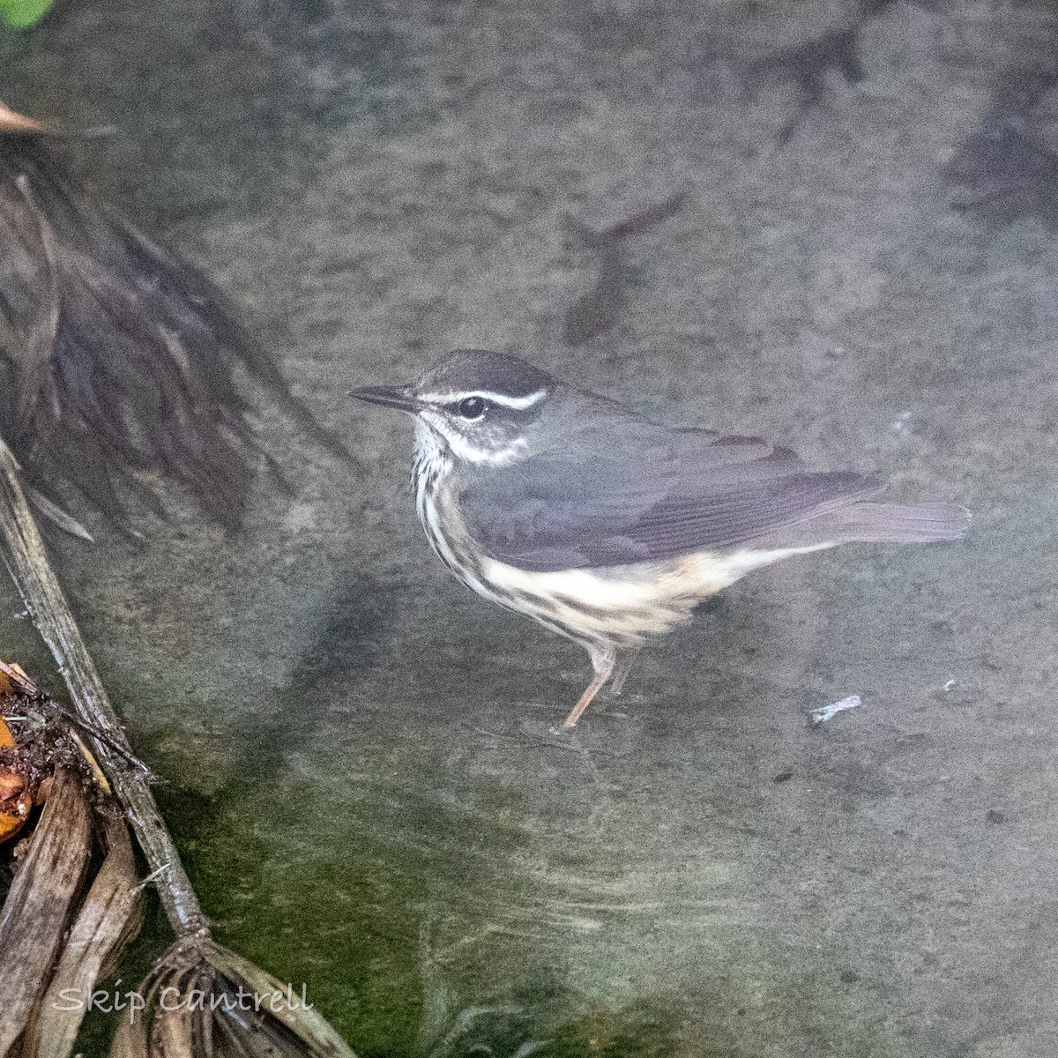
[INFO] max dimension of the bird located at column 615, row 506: 14.2 cm
